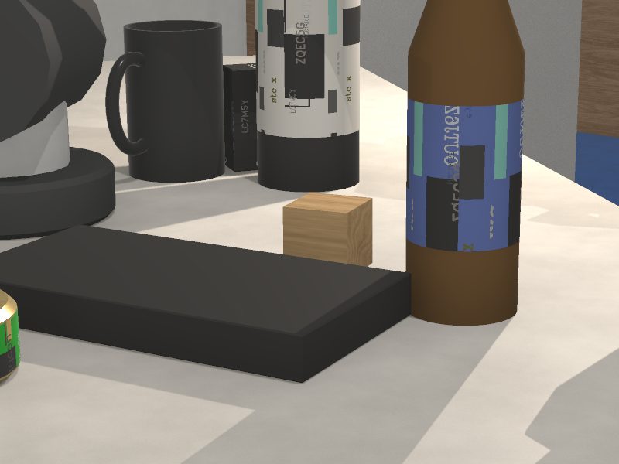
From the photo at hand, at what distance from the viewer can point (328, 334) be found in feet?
2.266

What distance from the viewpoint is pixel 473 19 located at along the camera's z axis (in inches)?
28.40

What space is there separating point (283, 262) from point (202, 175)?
0.315 m

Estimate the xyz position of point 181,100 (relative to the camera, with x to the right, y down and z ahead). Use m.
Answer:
(-0.094, -0.097, 1.068)

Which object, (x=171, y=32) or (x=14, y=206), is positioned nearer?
(x=14, y=206)

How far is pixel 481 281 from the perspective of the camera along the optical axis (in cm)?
75.0

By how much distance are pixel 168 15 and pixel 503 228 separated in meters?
4.919

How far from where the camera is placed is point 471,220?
0.740m

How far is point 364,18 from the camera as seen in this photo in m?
2.747

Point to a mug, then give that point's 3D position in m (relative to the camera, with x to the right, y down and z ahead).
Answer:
[170,100], at (-0.102, -0.096, 1.068)

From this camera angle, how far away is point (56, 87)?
0.925 m

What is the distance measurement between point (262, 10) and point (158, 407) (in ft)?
1.491

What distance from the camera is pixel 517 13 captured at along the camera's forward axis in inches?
110.74

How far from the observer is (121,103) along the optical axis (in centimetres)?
142.5

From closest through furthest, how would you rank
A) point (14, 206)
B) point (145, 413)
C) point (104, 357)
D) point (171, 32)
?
point (145, 413), point (104, 357), point (14, 206), point (171, 32)

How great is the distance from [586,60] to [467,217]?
420.7 cm

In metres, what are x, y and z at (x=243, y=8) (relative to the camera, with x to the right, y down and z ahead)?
(-0.265, -0.896, 5.843)

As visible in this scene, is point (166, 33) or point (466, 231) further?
point (166, 33)
